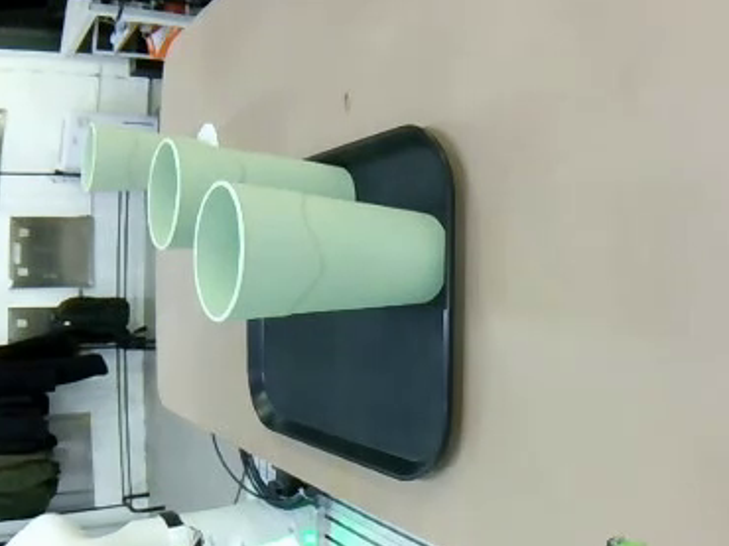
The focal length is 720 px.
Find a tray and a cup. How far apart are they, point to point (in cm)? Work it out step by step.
Tray: pixel (353, 385), depth ≈ 61.1 cm
Cup: pixel (278, 253), depth ≈ 40.8 cm
Offset in the image plane ≈ 8.9 cm
Depth offset = 61.1 − 40.8 = 20.3 cm
Straight-line distance = √(offset in the image plane² + depth offset²) = √(8.9² + 20.3²) = 22.2 cm
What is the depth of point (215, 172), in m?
0.509
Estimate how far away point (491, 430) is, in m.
0.467
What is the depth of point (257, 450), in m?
0.789
